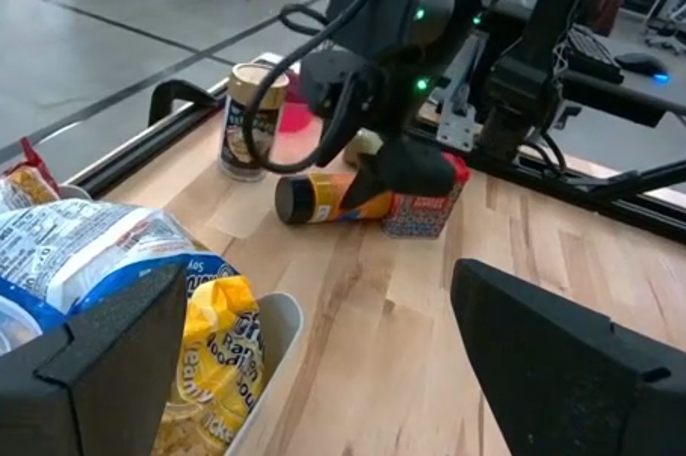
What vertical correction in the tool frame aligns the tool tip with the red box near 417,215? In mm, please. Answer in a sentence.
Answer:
It's 130 millimeters down in the gripper's frame.
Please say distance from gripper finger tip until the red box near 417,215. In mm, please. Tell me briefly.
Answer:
400 millimeters from the fingertips.
